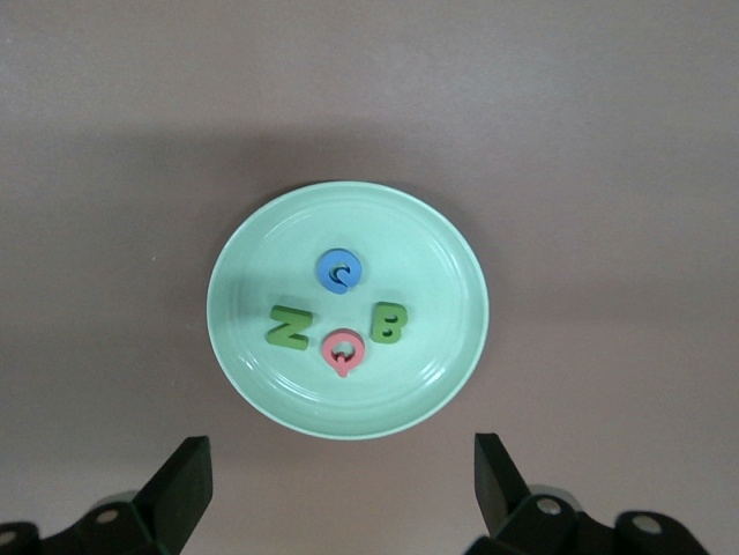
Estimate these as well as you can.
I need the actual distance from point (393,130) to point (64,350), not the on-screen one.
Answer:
11.9 in
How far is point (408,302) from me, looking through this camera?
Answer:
13.1 in
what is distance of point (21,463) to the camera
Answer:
14.9 in
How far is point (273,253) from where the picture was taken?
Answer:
12.5 in
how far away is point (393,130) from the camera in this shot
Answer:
11.7 in
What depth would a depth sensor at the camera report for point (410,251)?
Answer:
12.6 in
